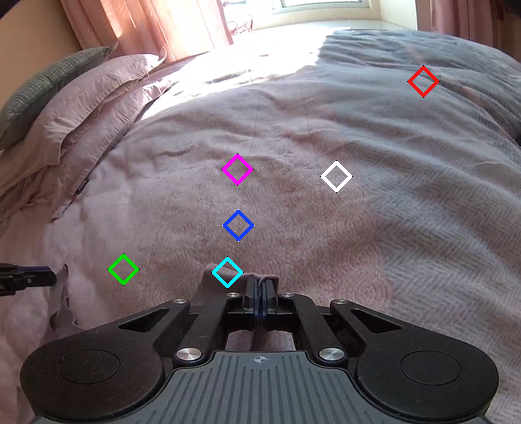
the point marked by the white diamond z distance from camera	0.195 metres.
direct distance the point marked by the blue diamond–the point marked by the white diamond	0.091 metres.
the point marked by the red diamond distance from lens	0.267 metres.
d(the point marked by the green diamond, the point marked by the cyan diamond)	0.100 metres.
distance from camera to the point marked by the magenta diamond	0.235 metres.
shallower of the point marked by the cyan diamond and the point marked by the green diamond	The point marked by the cyan diamond.
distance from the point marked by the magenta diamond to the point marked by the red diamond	0.328 metres.
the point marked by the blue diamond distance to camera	0.189 metres.
